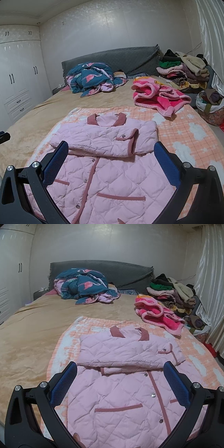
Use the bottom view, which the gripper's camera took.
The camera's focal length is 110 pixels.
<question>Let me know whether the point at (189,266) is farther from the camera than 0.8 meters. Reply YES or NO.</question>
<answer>YES</answer>
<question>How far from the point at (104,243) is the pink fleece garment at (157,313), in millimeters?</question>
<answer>around 1957 millimeters</answer>
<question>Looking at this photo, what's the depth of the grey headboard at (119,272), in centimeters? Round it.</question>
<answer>around 181 centimeters</answer>
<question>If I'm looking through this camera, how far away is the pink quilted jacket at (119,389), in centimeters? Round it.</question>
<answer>around 32 centimeters</answer>
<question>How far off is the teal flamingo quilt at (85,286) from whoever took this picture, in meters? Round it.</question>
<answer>around 1.14 meters</answer>
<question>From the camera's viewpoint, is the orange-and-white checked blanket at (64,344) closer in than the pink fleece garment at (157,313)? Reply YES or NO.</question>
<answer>YES</answer>
